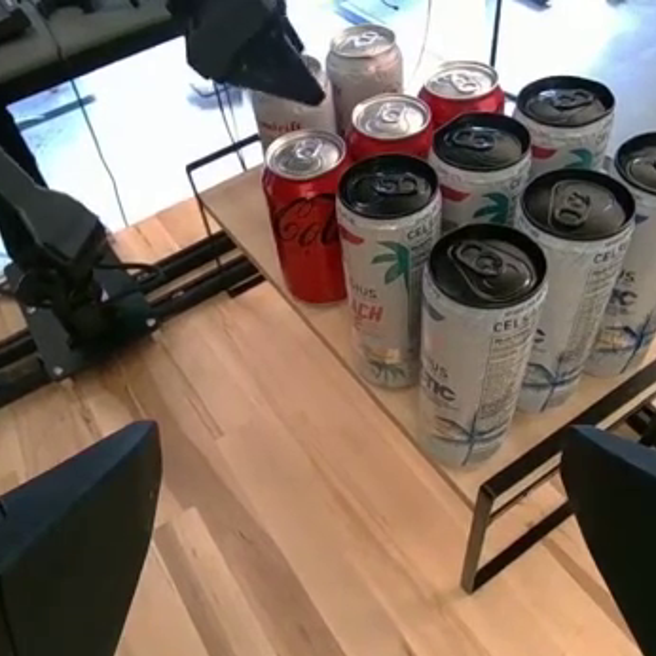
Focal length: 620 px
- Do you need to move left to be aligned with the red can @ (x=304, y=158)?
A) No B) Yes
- B)
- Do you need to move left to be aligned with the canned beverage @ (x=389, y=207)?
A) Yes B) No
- B)
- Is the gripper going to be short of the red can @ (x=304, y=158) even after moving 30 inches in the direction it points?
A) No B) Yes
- A)
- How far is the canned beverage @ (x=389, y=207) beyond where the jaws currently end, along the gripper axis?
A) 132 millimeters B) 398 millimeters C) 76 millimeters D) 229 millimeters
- D)
